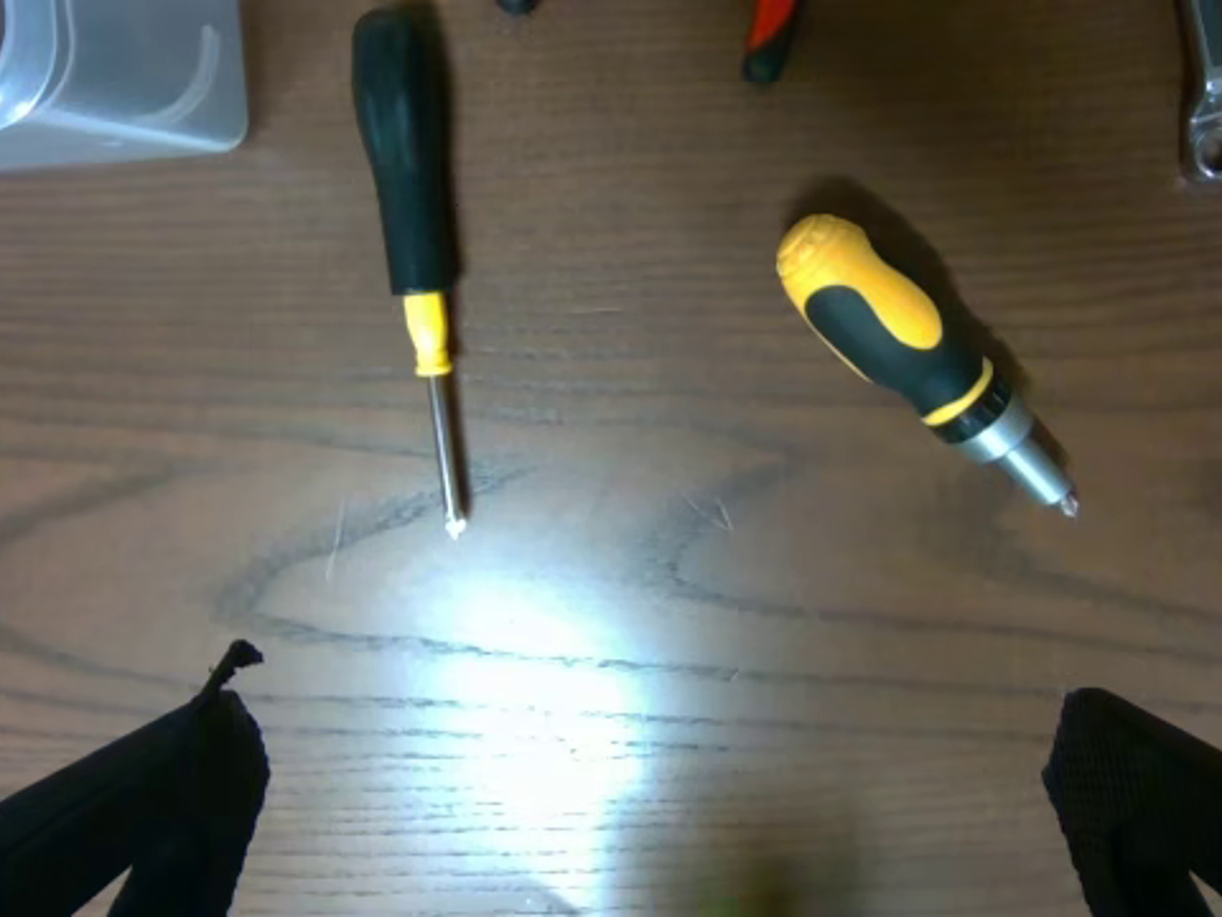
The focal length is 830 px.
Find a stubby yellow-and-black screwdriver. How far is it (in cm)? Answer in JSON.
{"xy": [869, 309], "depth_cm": 21.5}
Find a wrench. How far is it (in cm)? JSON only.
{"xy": [1213, 136], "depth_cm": 22.6}
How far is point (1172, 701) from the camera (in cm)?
26.3
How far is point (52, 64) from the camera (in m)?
0.15
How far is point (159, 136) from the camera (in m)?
0.20
